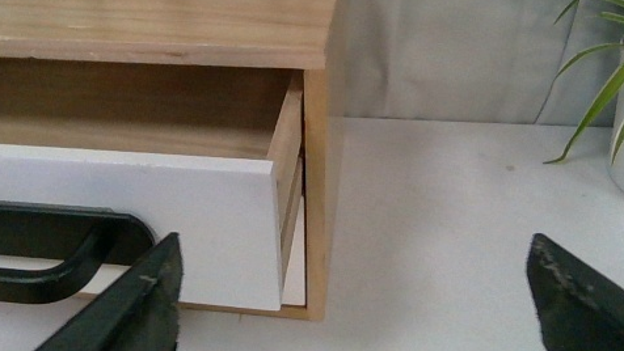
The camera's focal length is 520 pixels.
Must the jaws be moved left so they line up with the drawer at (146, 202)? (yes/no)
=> Yes.
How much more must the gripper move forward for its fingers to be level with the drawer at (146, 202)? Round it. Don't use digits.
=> Four inches.
